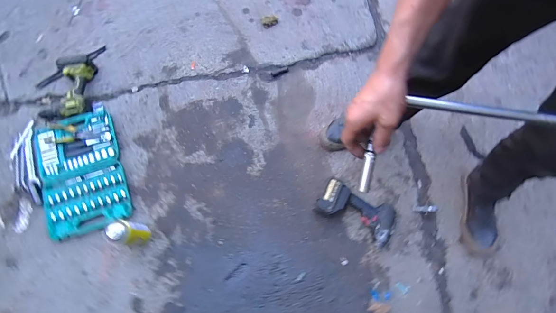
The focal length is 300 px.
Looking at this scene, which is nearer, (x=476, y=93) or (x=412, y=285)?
(x=412, y=285)

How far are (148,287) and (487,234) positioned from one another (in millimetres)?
1045

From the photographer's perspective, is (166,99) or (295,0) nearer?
(166,99)

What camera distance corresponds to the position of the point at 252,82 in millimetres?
1135

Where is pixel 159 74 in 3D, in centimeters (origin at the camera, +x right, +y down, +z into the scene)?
(-45.0, -31.3, 114.8)

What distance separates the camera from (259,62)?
3.839 feet

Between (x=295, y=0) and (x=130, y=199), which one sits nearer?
(x=130, y=199)

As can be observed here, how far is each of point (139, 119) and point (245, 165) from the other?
16.25 inches

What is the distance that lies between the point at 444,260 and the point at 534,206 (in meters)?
0.370

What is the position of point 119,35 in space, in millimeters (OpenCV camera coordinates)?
(-625, -477, 1192)

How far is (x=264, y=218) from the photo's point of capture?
0.984m

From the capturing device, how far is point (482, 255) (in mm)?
968

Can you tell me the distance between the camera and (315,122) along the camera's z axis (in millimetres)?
1102

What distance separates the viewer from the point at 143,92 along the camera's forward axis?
1.099 m

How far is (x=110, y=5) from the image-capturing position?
1.241m

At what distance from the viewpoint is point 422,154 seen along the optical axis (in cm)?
108.4

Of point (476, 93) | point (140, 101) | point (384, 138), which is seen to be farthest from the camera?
point (476, 93)

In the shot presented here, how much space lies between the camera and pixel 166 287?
0.907 metres

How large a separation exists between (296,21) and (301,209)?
0.777 m

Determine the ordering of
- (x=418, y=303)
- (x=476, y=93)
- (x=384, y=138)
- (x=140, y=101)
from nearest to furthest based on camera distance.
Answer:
(x=384, y=138) < (x=418, y=303) < (x=140, y=101) < (x=476, y=93)

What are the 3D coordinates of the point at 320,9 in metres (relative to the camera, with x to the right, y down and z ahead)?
(0.180, -0.618, 1.267)

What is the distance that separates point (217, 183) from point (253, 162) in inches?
5.43

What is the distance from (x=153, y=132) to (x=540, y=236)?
53.00 inches
